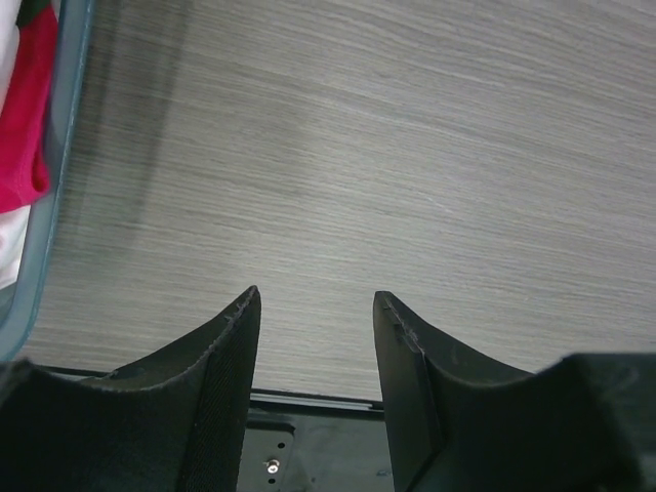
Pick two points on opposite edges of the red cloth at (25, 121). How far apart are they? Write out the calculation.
True span ≈ 7.8 cm
Endpoints: (21, 205), (31, 23)
Span in pixels = √((31 - 21)² + (205 - 23)²) = 182 px
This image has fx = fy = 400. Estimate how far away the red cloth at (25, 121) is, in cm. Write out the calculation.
Distance = focal length × true span / span in pixels = 400 × 7.8 / 182 = 17.1 cm
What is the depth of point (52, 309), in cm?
27.2
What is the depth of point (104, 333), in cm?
28.3
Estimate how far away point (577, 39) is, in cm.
26.4
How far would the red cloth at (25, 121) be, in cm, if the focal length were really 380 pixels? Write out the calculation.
Distance = focal length × true span / span in pixels = 380 × 7.8 / 182 = 16.3 cm
